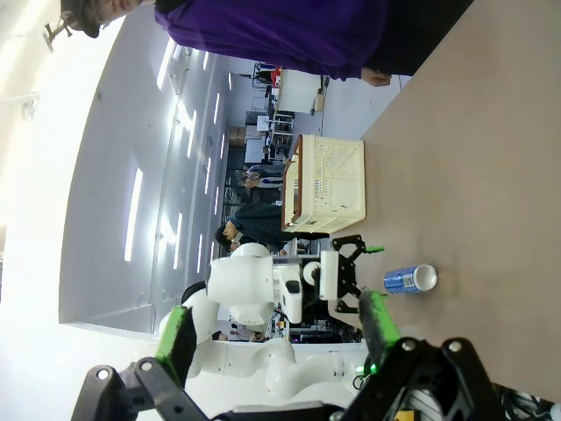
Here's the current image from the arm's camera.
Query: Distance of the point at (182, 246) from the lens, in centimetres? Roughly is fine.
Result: 475
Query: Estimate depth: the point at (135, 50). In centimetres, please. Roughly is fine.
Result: 262
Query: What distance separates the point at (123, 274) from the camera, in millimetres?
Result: 2852
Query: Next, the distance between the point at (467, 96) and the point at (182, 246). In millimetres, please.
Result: 4734
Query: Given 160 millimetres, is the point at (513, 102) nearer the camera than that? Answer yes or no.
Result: no
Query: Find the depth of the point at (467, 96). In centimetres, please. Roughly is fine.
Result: 45
